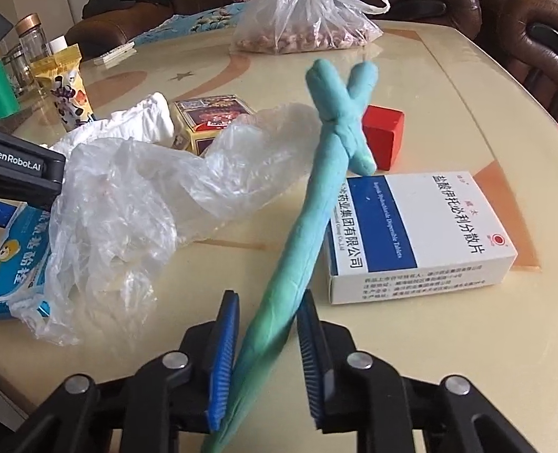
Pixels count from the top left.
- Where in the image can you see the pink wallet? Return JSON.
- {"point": null}
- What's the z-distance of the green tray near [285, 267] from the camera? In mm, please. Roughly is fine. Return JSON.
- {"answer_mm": null}
